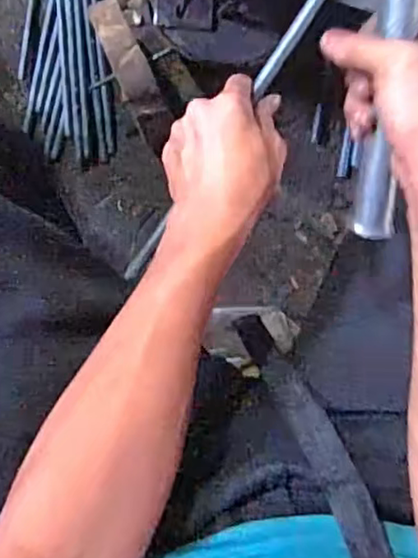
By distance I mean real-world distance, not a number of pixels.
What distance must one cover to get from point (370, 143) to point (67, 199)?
517 millimetres

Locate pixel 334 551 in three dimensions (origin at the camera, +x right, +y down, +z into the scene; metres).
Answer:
(0.063, 0.137, 0.361)

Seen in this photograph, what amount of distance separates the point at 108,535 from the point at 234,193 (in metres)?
0.216

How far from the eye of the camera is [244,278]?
0.892m

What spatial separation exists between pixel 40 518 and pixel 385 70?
296 millimetres

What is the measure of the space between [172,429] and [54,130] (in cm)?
55.0

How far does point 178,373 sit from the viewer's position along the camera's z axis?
0.376m

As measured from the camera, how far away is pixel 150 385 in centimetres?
36.2

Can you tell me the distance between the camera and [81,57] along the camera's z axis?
30.60 inches

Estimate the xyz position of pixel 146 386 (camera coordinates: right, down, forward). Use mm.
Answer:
(-36, 58, 361)

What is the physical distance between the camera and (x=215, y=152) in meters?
0.430

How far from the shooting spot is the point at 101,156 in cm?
82.0

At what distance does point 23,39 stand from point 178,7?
267 millimetres

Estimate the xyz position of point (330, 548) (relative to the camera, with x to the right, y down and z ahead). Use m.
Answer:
(0.061, 0.136, 0.362)

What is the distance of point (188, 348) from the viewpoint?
38.3 centimetres

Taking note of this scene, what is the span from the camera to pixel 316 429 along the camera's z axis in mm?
418

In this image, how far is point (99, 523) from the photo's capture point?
0.324 m
